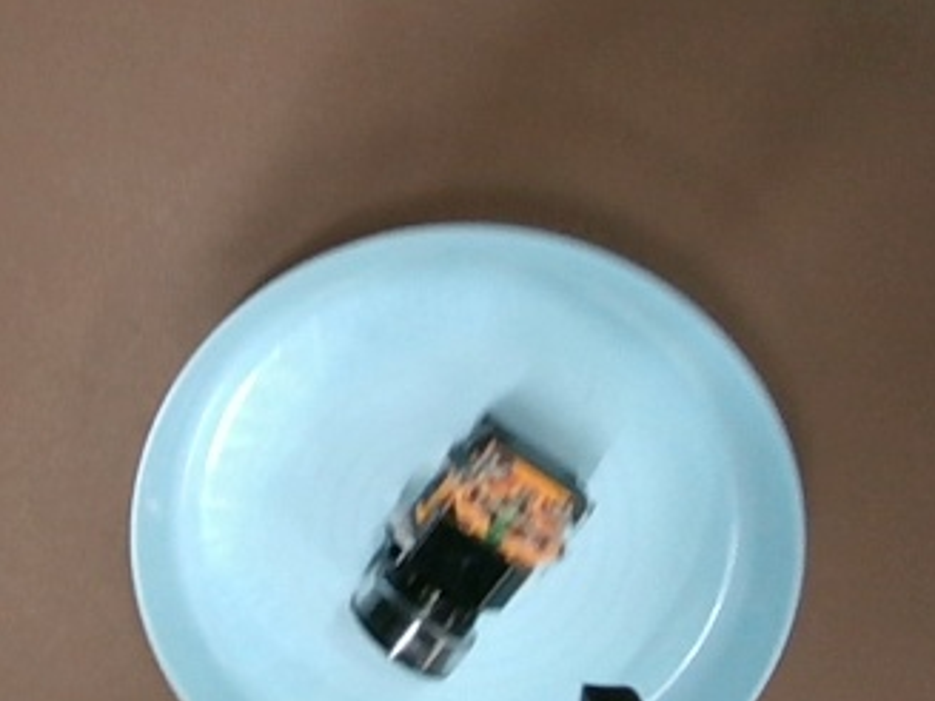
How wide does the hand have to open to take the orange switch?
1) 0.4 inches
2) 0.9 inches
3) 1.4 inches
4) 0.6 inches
3)
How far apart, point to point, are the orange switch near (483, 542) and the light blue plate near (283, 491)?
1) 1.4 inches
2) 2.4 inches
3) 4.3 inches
2)
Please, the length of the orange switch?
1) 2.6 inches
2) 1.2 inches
1)
